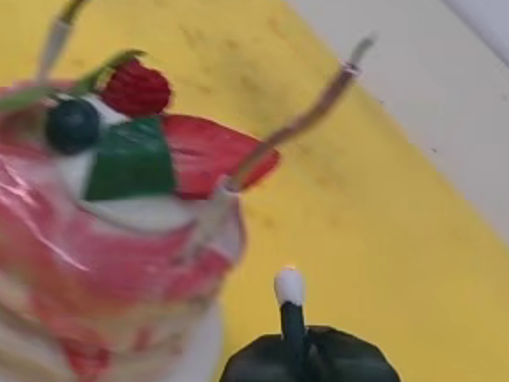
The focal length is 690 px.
- the strawberry seen at (x=138, y=91) z-depth: 7in
